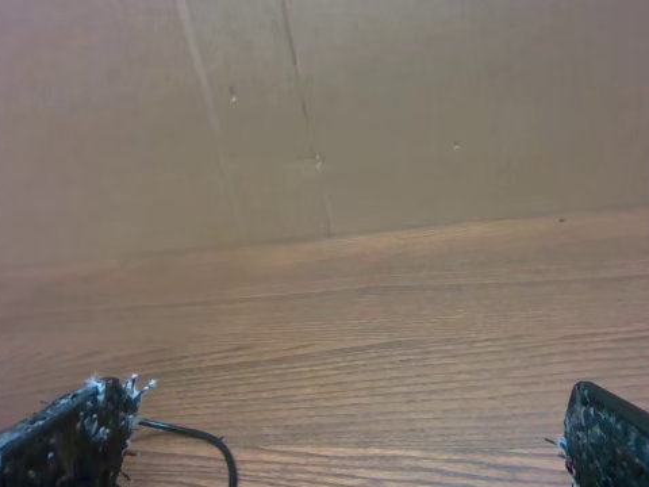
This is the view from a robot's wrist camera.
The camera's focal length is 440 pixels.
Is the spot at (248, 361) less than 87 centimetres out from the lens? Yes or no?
Yes
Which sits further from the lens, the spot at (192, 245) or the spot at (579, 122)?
The spot at (192, 245)
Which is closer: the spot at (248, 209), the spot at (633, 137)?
The spot at (633, 137)
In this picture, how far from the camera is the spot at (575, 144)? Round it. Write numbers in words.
Fifty-three centimetres
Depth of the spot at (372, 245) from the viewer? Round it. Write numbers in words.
Sixty-one centimetres
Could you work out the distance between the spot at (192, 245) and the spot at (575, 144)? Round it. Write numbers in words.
Fifty-eight centimetres
